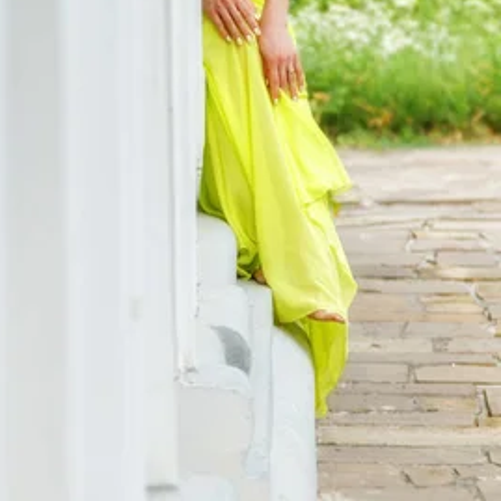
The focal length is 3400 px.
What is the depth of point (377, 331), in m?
9.276
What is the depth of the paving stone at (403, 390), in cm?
819.4
